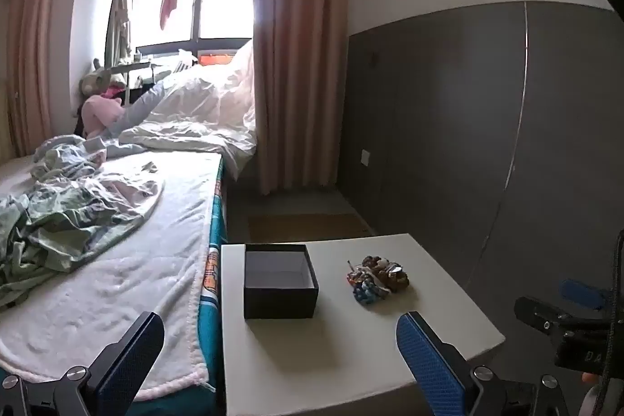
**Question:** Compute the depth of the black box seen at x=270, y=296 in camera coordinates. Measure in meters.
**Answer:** 0.374 m

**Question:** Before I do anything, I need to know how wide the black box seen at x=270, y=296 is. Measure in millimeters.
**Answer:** 105 mm

